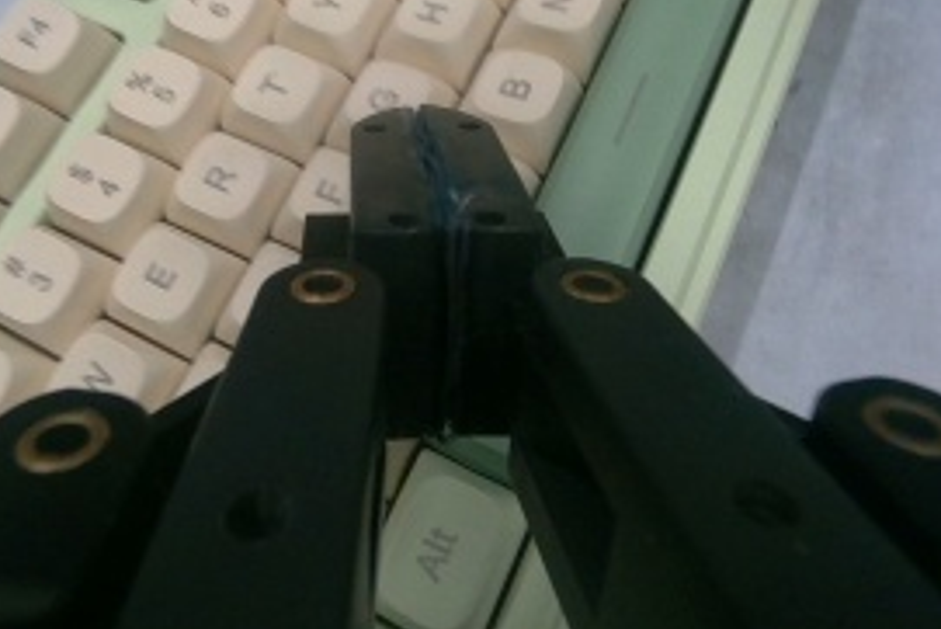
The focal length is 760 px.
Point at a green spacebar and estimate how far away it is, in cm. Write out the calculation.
Position in the image: (605, 182)
Edge pixels: (614, 35), (710, 75)
Size in the image = √((710 - 614)² + (75 - 35)²) = 104 px
True size ≈ 1.7 cm
Depth = focal length · true size / size in the image = 760 · 1.7 / 104 = 12.4 cm
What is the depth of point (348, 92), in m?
0.133
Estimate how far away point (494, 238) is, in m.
0.078
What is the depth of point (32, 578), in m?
0.047
